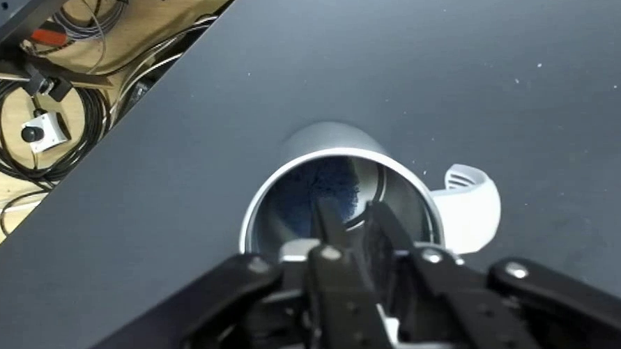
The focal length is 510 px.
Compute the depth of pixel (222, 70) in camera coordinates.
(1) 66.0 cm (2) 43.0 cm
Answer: 2
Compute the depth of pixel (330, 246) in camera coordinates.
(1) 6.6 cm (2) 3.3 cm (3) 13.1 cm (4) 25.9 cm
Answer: 3
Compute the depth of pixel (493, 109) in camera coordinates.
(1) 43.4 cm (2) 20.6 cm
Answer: 1
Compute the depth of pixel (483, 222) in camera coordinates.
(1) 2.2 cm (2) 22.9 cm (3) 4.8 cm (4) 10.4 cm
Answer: 2
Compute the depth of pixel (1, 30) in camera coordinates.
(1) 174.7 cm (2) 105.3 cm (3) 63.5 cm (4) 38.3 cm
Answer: 4
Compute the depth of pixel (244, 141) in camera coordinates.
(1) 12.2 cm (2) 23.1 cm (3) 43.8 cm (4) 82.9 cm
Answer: 3
